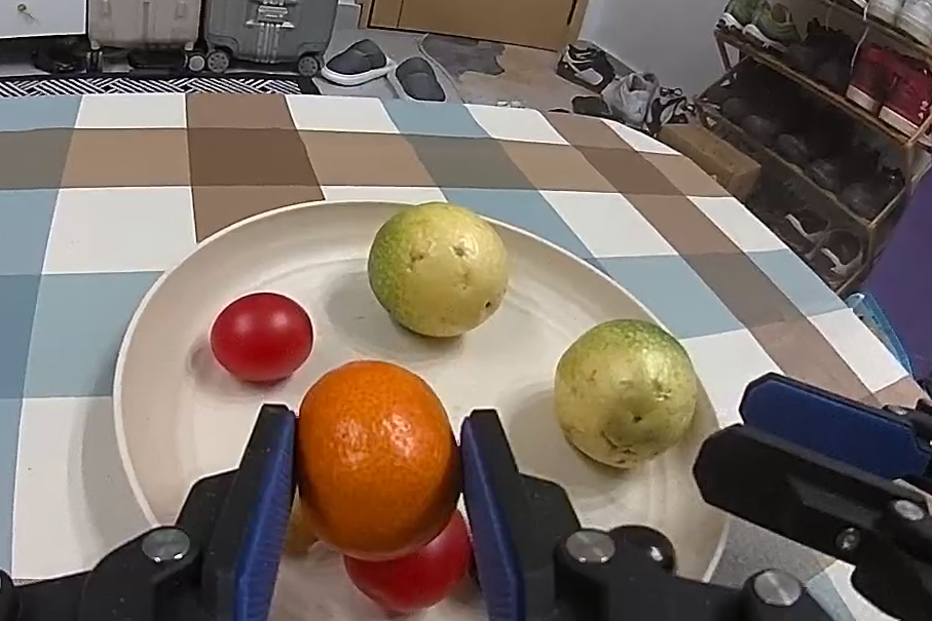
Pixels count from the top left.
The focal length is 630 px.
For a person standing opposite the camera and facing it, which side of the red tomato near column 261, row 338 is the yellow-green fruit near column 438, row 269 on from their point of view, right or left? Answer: left
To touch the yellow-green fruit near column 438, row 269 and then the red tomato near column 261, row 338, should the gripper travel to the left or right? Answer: left
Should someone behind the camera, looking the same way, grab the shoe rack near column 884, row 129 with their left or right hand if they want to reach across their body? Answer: left
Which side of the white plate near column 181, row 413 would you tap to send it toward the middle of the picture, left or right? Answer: left
